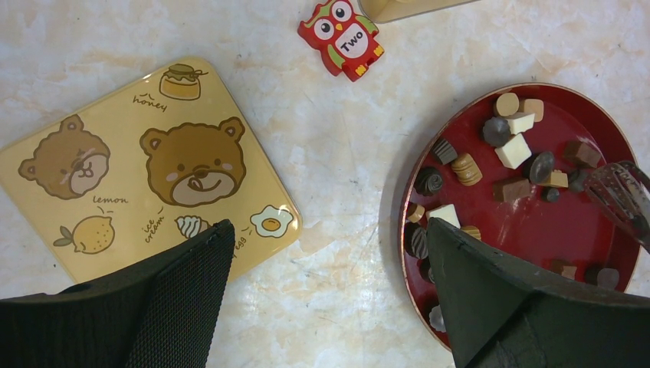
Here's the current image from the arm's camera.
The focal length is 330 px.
If you guide a person facing the camera toward the brown block at (510, 189) by clock directions, with 12 straight ahead, is it closer to 3 o'clock or 9 o'clock?
Answer:
9 o'clock
Rotate the picture 90 degrees anticlockwise: which edge, bottom or top, is the chocolate at (427, 184) now closer to?
Answer:
top
